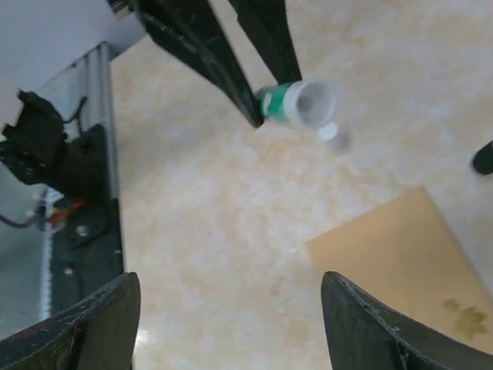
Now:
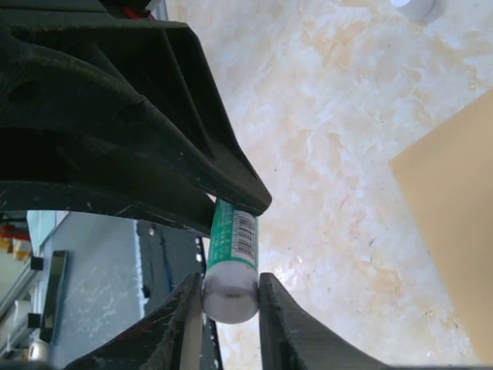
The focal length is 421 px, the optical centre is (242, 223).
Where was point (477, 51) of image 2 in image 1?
[370, 181]
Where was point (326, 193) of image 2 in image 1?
[253, 258]
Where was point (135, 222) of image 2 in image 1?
[47, 257]
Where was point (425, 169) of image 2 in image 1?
[331, 251]
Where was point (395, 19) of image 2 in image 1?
[318, 146]
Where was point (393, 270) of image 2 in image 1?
[303, 321]
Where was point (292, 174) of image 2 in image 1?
[225, 240]
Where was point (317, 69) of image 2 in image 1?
[254, 164]
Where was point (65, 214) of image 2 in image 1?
out of view
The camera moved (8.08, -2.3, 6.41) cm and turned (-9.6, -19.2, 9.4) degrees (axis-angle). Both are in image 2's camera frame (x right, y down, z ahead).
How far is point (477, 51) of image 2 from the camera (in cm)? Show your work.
In image 1: (370, 181)
Lens distortion: small
Without the rotation = (370, 181) rotated by (9.6, 19.2, -9.4) degrees = (540, 54)
Parallax in x = 540 − 477 = 63 px
Pixels from centre = 540 − 242 = 298 px
Depth = (focal length × move right − pixels from centre × move ahead) / parallax = (421 × 8.08 − 298 × 6.41) / 63 = (3401.68 − 1910.18) / 63 = 1491.5 / 63 = 23.7 cm
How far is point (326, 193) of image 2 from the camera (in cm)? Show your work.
In image 1: (253, 258)
Lens distortion: small
Without the rotation = (253, 258) rotated by (9.6, 19.2, -9.4) degrees = (401, 172)
Parallax in x = 401 − 326 = 75 px
Pixels from centre = 401 − 242 = 159 px
Depth = (focal length × move right − pixels from centre × move ahead) / parallax = (421 × 8.08 − 159 × 6.41) / 75 = (3401.68 − 1019.19) / 75 = 2382.49 / 75 = 31.8 cm
